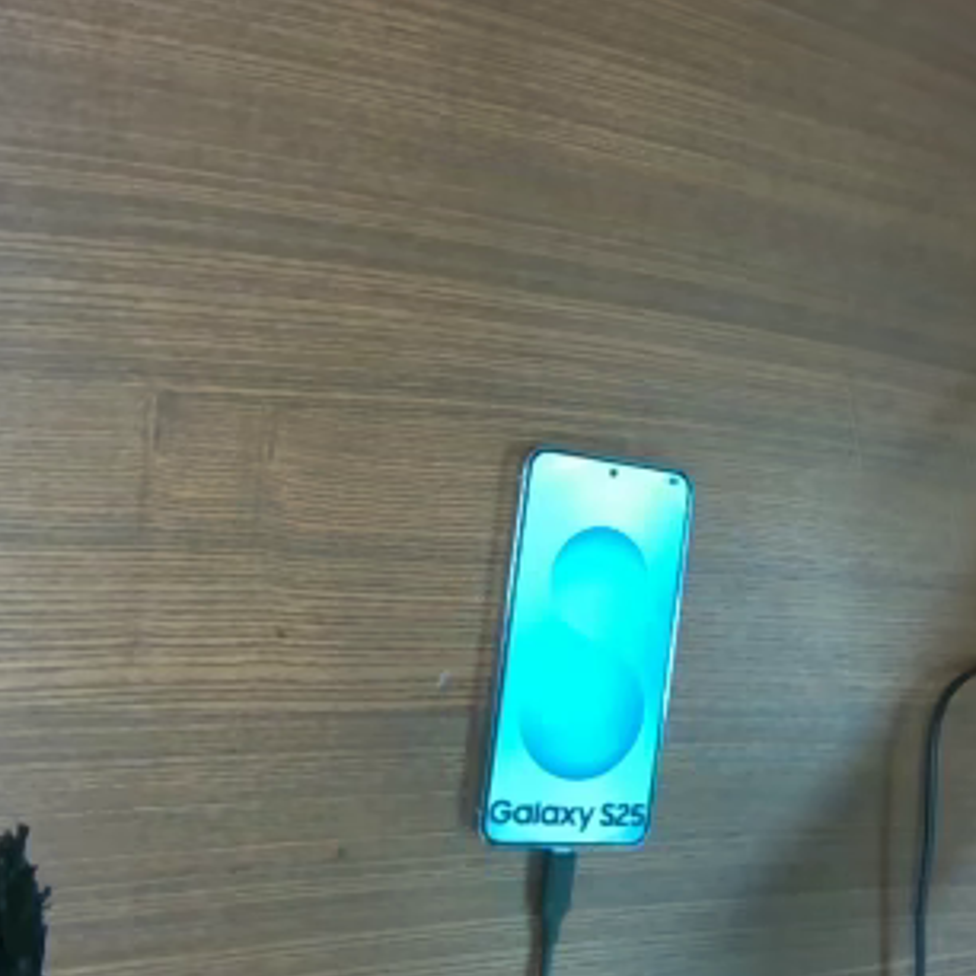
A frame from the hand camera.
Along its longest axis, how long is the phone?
14.5cm.
